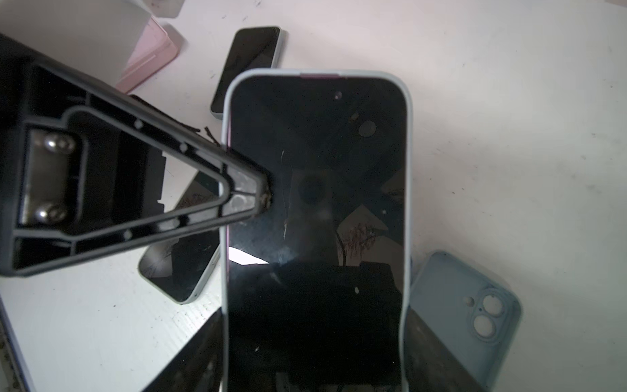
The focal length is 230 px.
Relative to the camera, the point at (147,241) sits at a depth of 80 mm.
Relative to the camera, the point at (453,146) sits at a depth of 241 mm.
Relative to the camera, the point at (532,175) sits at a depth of 219 mm.
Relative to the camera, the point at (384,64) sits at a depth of 292 mm.
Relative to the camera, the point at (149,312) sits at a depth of 226 mm.
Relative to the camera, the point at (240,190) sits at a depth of 84 mm.
